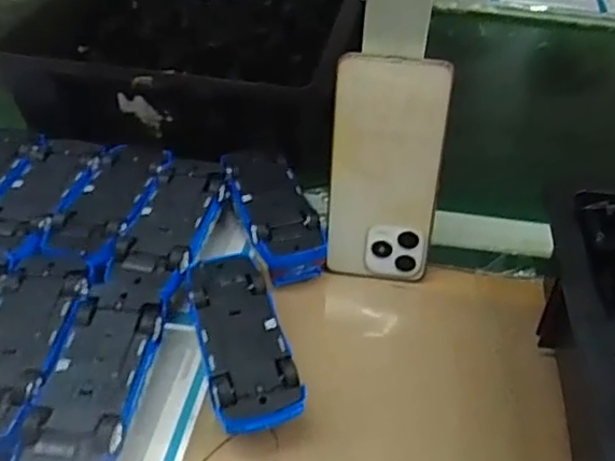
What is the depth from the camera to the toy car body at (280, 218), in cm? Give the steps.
Opposite edges: (244, 151), (309, 279)
Actual span across the line of sight ≈ 11.3 cm
Span in pixels = √((309 - 244)² + (279 - 151)²) = 144 px
Focal length ≈ 640 px
Distance = focal length · actual span / span in pixels = 640 · 11.3 / 144 = 50.2 cm
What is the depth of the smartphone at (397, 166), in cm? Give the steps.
Opposite edges: (397, 57), (379, 277)
Actual span across the line of sight ≈ 15.5 cm
Span in pixels = √((397 - 379)² + (277 - 57)²) = 221 px
Distance = focal length · actual span / span in pixels = 640 · 15.5 / 221 = 44.9 cm
